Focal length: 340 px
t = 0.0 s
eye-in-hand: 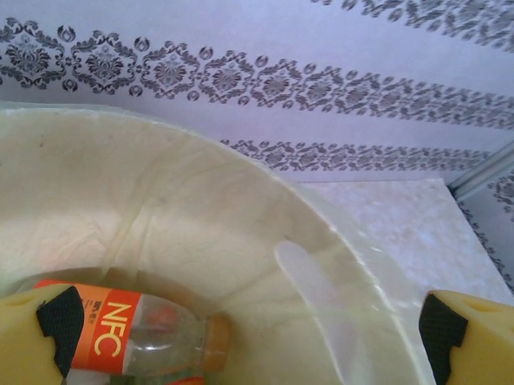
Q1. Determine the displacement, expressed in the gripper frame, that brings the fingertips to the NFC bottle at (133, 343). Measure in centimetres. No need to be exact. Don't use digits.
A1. Left eight centimetres, down fourteen centimetres, forward ten centimetres

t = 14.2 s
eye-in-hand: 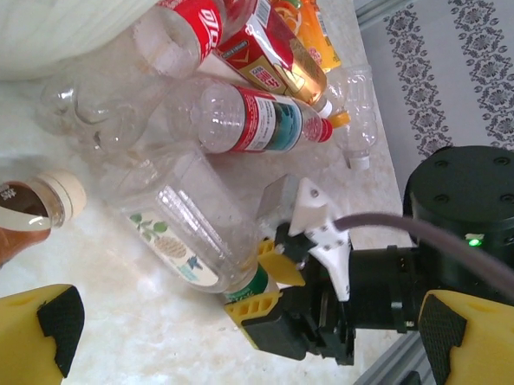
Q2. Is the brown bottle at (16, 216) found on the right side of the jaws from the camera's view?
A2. No

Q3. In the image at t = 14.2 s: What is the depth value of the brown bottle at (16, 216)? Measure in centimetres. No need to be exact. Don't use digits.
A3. Seventeen centimetres

